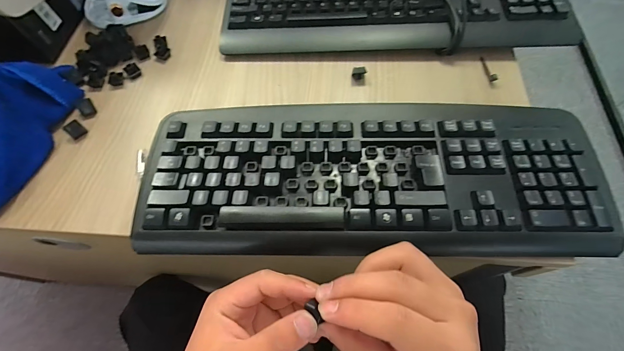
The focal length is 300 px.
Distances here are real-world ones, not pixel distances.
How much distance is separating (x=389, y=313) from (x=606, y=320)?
1.238m

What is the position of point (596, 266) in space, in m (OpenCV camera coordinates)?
(0.974, 0.311, 1.008)

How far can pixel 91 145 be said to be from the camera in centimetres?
35.2

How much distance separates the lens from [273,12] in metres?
0.405

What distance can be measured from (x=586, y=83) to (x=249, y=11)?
65.49 inches

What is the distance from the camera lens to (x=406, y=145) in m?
0.319

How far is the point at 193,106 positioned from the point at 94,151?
4.64 inches

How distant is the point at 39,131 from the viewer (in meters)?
0.340

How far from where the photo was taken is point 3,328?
96.4 centimetres

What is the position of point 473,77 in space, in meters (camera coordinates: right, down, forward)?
(0.201, -0.121, 0.374)

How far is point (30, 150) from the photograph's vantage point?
1.094 feet

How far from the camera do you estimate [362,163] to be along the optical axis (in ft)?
1.013

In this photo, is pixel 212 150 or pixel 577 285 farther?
pixel 577 285

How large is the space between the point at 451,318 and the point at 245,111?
0.281 metres

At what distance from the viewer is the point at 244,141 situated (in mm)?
317

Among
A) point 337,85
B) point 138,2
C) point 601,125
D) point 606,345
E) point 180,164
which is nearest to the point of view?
point 180,164

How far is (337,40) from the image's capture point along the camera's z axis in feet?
1.297

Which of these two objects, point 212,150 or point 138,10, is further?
point 138,10

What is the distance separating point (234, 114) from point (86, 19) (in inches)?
11.85

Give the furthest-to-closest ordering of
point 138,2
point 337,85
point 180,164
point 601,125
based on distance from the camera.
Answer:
point 601,125, point 138,2, point 337,85, point 180,164

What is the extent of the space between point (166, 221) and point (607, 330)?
132.0cm

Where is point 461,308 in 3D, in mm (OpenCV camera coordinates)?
(93, 83, 185)

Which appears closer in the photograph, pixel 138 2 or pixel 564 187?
pixel 564 187
